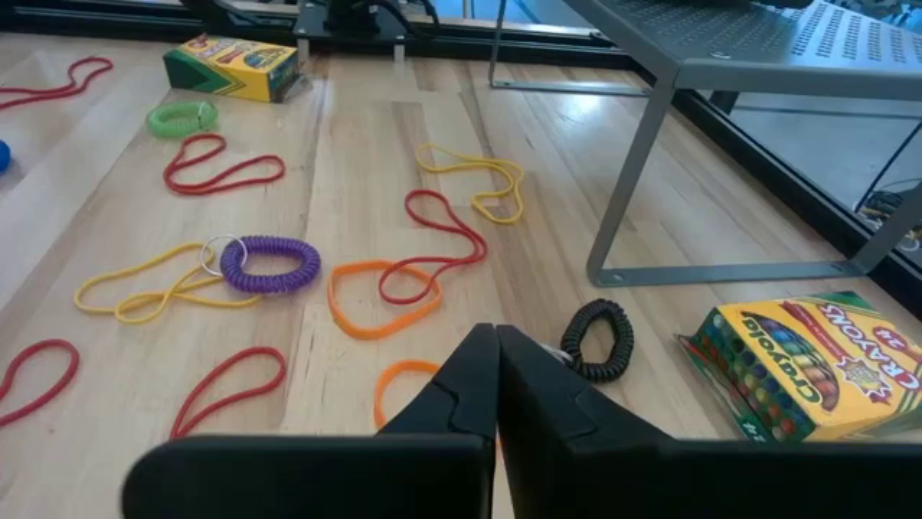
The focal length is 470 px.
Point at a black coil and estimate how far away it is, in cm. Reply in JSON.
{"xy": [602, 309], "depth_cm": 26.2}
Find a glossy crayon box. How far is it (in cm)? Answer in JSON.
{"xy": [814, 359], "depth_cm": 22.5}
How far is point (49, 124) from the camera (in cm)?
35.8
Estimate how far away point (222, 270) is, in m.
0.259
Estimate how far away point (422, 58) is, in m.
0.557
